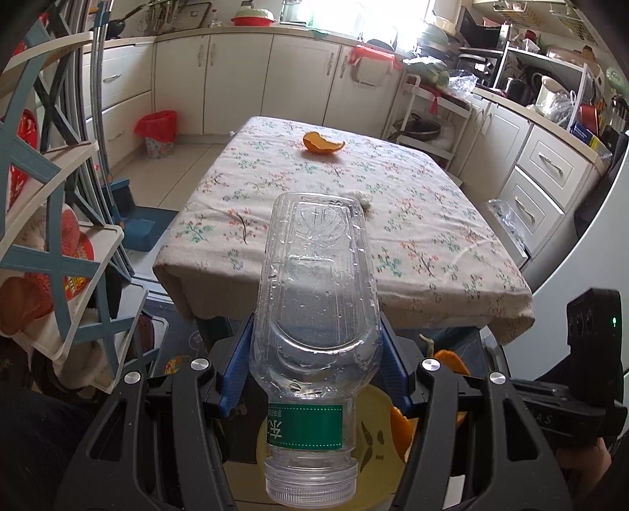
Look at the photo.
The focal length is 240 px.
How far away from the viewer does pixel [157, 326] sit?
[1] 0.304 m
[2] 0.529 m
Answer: [2]
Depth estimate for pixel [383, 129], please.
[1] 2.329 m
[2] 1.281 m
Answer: [2]
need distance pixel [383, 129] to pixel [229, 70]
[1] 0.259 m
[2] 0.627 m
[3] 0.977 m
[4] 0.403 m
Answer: [3]
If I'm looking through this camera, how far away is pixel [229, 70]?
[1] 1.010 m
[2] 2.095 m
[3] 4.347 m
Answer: [1]
